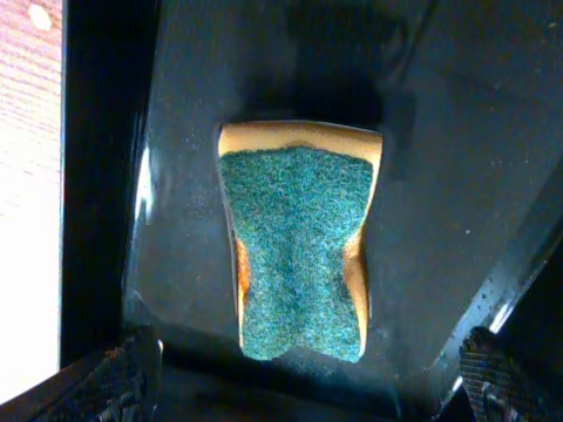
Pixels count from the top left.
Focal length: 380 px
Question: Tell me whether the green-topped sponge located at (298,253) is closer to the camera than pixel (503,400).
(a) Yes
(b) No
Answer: (b) No

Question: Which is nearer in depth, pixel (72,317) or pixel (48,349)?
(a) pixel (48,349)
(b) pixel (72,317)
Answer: (b) pixel (72,317)

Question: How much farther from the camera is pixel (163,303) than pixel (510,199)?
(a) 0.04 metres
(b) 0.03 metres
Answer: (a) 0.04 metres

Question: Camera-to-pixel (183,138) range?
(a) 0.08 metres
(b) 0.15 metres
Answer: (b) 0.15 metres

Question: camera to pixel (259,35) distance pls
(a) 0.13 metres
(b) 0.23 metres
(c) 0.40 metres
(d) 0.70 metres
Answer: (a) 0.13 metres

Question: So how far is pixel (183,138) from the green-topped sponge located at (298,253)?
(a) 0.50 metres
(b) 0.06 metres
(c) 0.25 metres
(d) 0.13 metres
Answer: (b) 0.06 metres

